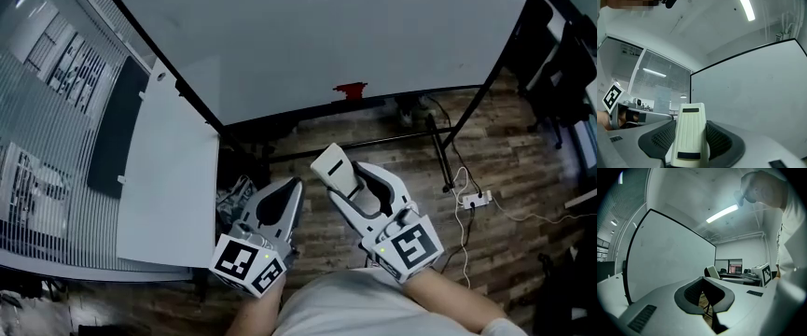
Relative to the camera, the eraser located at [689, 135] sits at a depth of 0.08 m.
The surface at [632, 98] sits 0.65 m from the camera.
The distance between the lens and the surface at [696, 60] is 2.21 m.
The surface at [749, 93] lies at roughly 0.41 m from the camera.
